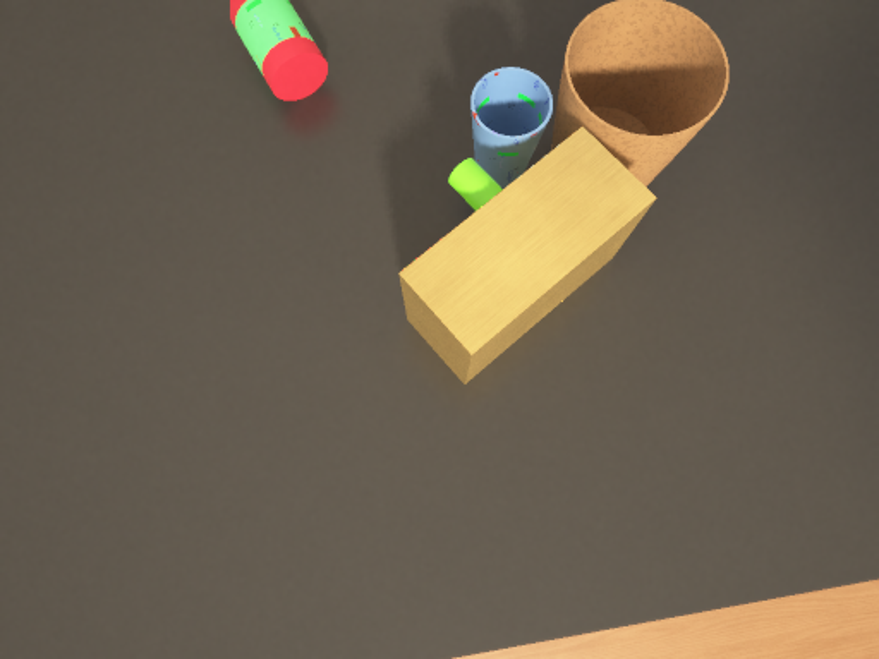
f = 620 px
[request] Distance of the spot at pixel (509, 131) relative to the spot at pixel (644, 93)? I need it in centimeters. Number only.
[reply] 9.6
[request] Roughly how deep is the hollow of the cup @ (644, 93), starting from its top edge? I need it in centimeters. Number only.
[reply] 9.2
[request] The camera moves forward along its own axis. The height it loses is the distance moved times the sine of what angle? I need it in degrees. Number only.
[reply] 75
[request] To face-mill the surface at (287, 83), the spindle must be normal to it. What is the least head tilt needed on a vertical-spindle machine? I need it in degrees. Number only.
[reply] 90
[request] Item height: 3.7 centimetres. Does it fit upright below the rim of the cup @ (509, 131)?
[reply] Yes.
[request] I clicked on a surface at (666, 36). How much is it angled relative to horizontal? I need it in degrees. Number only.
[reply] 86
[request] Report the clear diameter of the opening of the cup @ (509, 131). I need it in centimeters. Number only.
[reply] 4.5
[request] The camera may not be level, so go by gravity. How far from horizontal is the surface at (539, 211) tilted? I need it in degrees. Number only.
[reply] 0
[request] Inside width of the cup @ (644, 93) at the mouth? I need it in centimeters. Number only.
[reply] 8.9
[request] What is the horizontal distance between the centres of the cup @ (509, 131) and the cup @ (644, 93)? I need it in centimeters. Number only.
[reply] 7.5
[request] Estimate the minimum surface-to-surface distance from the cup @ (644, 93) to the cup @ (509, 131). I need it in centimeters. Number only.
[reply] 0.6
